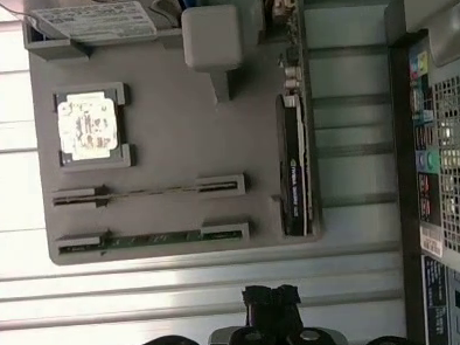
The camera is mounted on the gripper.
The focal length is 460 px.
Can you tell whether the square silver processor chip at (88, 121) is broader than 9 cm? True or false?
False

